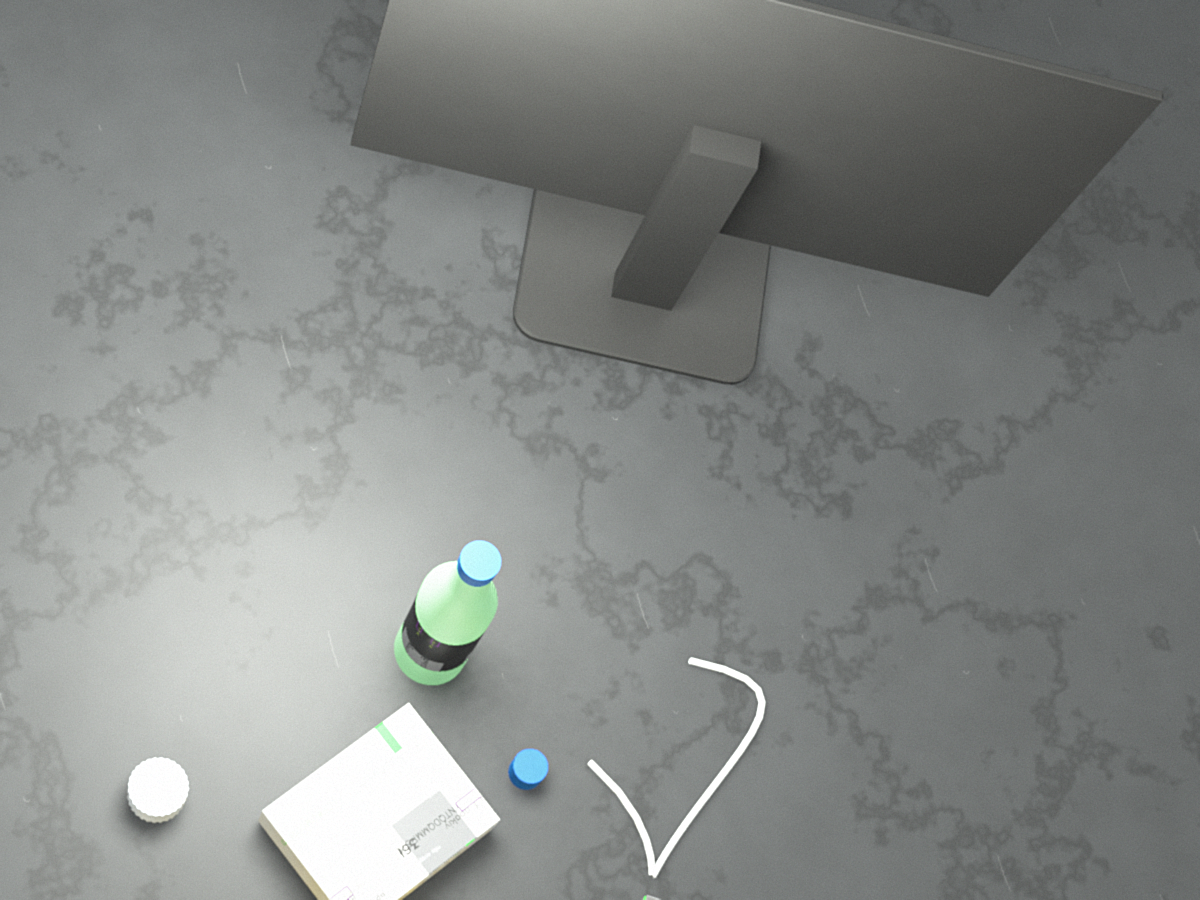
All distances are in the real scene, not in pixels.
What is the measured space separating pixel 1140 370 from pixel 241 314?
2.699 feet

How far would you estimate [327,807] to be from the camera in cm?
186.9

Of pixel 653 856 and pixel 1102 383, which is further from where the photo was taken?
pixel 1102 383

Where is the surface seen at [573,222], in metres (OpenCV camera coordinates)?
(-0.023, -0.201, 2.133)

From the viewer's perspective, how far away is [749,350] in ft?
6.977

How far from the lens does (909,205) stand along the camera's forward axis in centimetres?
195.0

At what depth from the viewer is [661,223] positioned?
198.0 cm

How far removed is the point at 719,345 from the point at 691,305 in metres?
0.044

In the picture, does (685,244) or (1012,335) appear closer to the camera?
(685,244)

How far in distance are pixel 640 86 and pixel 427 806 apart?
1.912ft

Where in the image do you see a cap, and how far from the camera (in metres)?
[157, 790], 1.856 metres

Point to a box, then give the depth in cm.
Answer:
[379,815], 187.6 cm

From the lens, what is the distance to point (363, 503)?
6.578 feet

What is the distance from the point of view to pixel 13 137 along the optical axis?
205.3 centimetres

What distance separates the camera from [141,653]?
1.918 m

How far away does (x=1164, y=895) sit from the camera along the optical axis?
2.039 meters

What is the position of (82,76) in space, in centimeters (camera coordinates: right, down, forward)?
(-44.8, -32.4, 208.9)

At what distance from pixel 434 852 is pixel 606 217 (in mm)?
600

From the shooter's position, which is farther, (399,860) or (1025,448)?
(1025,448)
